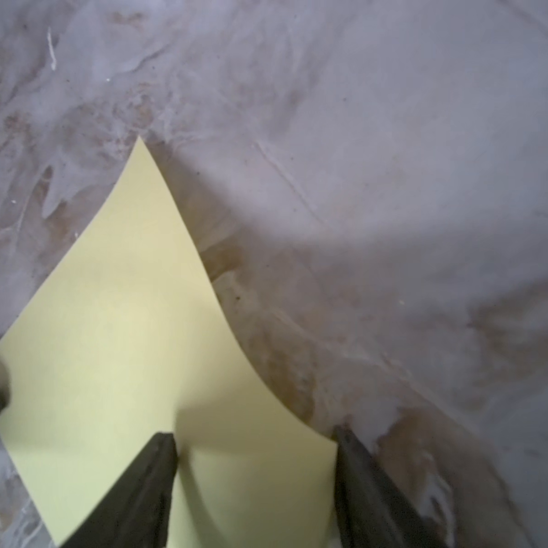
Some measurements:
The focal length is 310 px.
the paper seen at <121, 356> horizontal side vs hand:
left
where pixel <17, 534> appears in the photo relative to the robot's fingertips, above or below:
below
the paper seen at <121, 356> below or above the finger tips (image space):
above
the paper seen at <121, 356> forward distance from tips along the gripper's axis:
0.032 m
